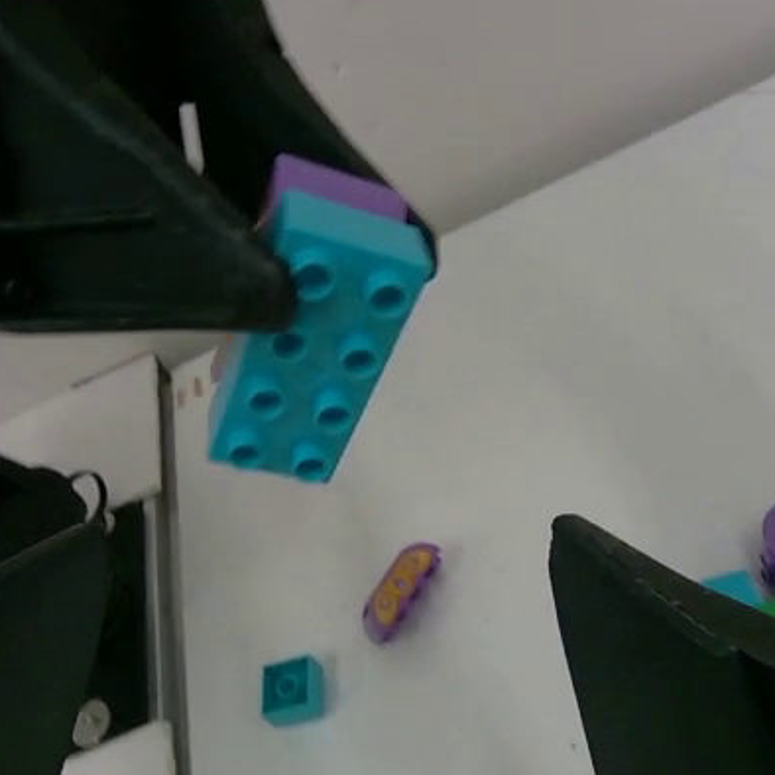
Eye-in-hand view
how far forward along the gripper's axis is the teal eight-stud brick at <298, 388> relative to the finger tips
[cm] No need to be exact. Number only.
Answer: 4
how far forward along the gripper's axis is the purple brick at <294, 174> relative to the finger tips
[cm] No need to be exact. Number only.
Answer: 7
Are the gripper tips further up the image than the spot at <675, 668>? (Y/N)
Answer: Y
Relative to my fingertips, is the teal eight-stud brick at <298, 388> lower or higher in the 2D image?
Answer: higher
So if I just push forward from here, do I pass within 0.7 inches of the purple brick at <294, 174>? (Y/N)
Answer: N
